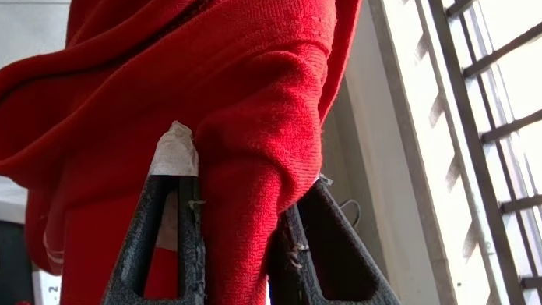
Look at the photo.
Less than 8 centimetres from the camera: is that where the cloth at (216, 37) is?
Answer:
nope
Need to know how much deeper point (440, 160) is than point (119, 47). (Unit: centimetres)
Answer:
about 80 centimetres
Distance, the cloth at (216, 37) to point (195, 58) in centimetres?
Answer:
about 1 centimetre
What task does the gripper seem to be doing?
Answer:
Handling a hanging cloth
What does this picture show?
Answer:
A red cloth hangs in front of a gripper's black fingers, beside a bright window with dark bars.
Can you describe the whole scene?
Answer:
A large piece of red fabric hangs in folds over much of the view, with two black gripper fingers reaching up to it from below. One fingertip is visibly wrapped in whitish material. On the right, bright light comes through a window with dark bars next to a pale wall.
